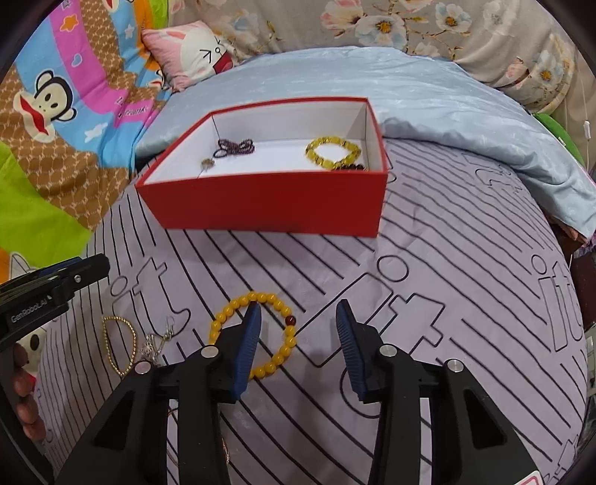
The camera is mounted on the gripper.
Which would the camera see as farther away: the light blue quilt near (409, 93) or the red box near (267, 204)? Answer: the light blue quilt
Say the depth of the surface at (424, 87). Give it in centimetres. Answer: 38.6 centimetres
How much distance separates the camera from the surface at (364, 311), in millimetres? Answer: 153 millimetres
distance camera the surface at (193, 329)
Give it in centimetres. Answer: 15.8 centimetres
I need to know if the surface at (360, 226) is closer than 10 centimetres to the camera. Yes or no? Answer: no
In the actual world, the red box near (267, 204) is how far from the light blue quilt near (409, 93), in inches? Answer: 16.2 inches
